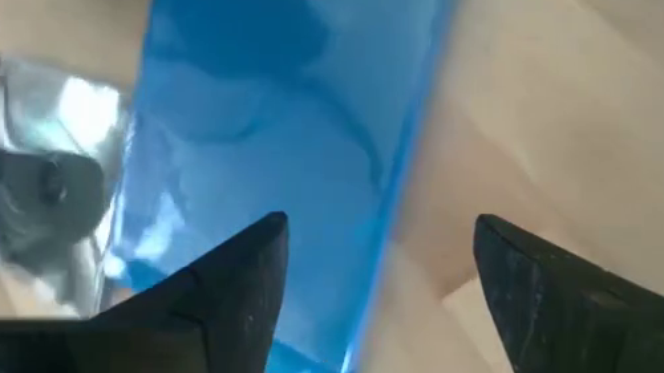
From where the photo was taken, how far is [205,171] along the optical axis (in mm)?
188

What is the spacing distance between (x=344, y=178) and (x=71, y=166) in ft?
0.553

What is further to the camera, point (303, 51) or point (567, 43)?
point (303, 51)

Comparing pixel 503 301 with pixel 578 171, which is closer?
pixel 503 301

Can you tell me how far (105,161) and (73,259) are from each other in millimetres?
59

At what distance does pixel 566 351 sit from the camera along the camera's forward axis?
2.69 inches

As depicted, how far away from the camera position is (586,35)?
0.384 feet

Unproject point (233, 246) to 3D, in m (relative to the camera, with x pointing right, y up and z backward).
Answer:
(-0.019, -0.011, -0.083)

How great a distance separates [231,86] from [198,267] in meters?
0.120

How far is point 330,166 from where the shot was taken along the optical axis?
0.520 ft

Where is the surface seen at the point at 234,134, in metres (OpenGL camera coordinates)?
(-0.041, 0.022, -0.180)

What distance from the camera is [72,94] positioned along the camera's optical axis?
23.8 cm

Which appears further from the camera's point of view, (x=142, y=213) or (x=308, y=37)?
(x=142, y=213)

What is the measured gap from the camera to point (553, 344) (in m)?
0.072

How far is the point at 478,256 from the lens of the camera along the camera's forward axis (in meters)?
0.100

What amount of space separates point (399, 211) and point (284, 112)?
0.060 m

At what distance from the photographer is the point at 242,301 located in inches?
2.87

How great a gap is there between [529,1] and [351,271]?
0.347 feet

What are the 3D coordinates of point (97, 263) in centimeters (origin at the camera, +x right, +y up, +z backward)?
(-12.3, -4.0, -22.9)

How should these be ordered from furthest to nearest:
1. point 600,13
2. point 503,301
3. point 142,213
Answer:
point 142,213 → point 600,13 → point 503,301

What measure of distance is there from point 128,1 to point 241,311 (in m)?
0.206

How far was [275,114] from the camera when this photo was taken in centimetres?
16.9

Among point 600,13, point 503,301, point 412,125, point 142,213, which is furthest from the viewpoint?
point 142,213
